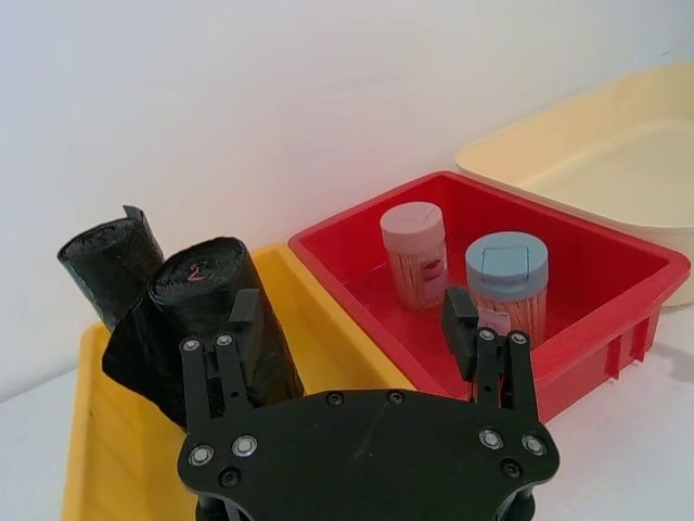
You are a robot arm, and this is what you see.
Taking 320 mm as the threshold, is the spot seen at (106,257) beyond it from the camera?
Answer: no
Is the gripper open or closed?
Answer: It is open.
Is distance camera to the surface at (617,30) smaller than 300 mm?
Answer: no
Would you say the surface at (646,321) lies more than 200 mm from where the camera is?
Answer: yes
How far do you reckon the spot seen at (106,257) is from the surface at (495,182)?
Answer: Roughly 309 mm.
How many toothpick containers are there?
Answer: Two containers.
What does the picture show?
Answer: A black robot gripper is in front of a yellow bin holding black plastic rolls, a red bin holding two containers of toothpicks, and an empty cream bin, all on a white surface.
